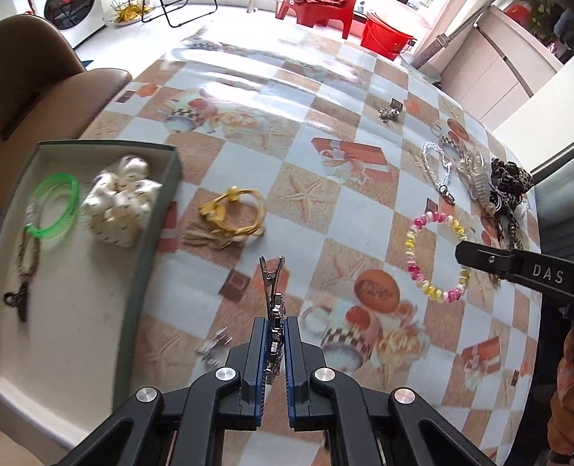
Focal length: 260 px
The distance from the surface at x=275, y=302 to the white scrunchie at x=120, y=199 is 14 cm.
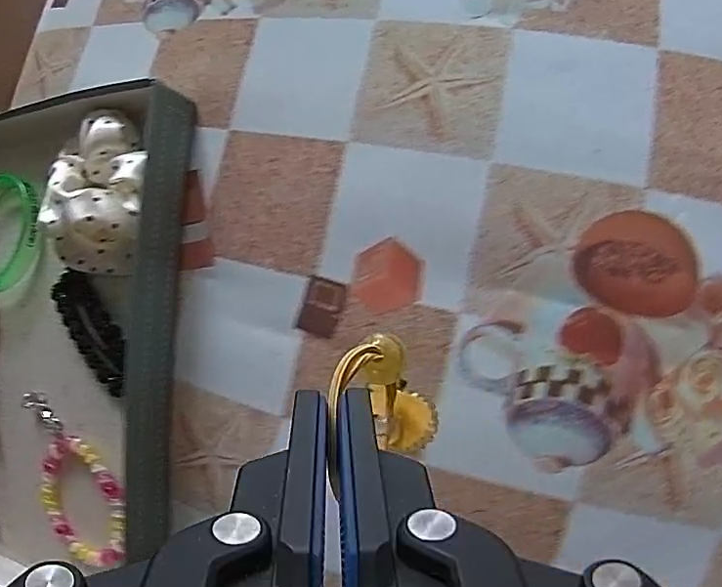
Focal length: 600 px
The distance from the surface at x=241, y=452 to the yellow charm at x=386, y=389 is 14 cm.
